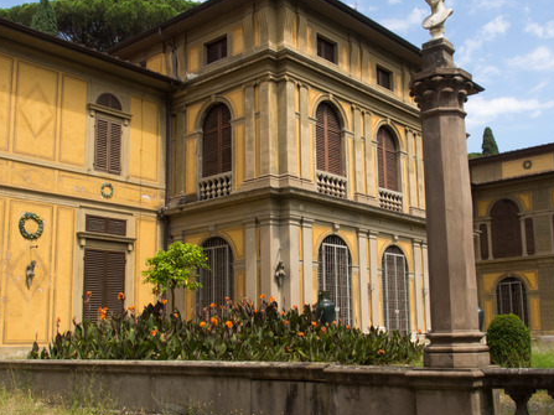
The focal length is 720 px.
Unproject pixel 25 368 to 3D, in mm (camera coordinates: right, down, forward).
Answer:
(-3474, 2223, 10087)

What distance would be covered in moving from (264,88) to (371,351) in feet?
33.7

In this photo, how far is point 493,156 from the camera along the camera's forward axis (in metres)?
35.2

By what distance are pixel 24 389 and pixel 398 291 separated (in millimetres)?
15010

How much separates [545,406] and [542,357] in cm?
732

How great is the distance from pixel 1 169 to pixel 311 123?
8355 mm

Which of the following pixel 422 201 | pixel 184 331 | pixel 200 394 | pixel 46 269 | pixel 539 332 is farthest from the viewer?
pixel 539 332

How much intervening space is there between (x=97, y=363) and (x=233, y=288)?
35.6ft

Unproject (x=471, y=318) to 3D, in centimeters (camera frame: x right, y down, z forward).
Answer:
(162, 93, 597)

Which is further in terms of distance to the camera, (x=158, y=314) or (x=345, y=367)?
(x=158, y=314)

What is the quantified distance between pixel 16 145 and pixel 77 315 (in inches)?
183

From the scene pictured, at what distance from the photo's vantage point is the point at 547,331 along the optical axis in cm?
3233

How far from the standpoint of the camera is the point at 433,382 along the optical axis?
18.6 feet

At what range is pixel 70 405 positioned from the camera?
917 cm

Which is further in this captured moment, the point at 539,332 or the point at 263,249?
the point at 539,332

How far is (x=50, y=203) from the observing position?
18809 mm

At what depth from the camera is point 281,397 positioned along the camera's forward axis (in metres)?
6.90

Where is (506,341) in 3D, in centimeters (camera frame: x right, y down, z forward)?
(439, 256, 1367)

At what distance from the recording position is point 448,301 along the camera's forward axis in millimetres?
6001

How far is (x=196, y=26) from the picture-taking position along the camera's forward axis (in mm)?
22301

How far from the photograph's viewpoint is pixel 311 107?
20646 mm

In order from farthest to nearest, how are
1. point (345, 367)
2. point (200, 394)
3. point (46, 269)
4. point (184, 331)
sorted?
point (46, 269), point (184, 331), point (200, 394), point (345, 367)

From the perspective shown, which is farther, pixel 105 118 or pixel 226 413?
pixel 105 118
